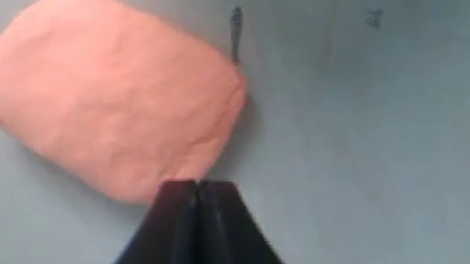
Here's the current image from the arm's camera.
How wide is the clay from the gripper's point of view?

55 mm.

